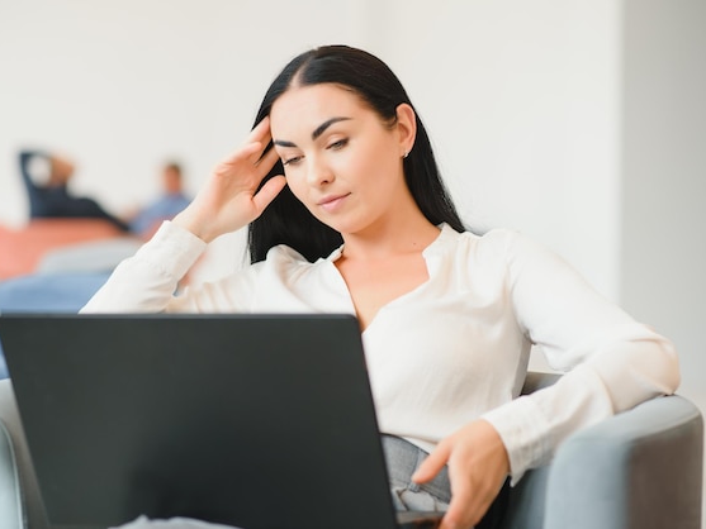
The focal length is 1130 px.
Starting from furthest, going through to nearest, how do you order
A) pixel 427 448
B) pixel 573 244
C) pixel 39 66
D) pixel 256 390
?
pixel 39 66
pixel 573 244
pixel 427 448
pixel 256 390

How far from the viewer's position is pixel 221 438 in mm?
1249

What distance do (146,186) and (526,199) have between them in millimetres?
2699

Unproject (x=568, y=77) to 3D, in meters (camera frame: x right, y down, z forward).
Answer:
(1.18, -1.03, 6.19)

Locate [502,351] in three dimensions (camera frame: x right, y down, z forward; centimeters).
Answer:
(23, 13, 170)

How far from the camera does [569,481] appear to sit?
1.28m

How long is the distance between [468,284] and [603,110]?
14.2 feet

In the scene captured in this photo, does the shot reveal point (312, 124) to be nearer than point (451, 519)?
No

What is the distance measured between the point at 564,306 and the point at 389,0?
231 inches

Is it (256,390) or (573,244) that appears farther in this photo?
(573,244)

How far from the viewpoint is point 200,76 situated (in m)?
7.74

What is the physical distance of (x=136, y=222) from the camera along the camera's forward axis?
306 inches

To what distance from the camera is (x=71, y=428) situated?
4.35 feet

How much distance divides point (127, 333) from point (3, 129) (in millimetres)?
6796

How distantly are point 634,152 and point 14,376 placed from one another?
4878 millimetres

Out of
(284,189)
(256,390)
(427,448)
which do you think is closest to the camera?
(256,390)

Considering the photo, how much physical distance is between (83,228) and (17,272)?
0.54 m

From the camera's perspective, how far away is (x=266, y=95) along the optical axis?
6.16 ft

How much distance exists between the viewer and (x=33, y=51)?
757 centimetres

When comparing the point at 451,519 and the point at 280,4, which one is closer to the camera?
the point at 451,519

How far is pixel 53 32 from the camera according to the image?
24.9 ft

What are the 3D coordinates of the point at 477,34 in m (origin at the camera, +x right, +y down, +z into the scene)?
(0.74, -1.37, 6.71)

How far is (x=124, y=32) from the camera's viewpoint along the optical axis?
7.64m
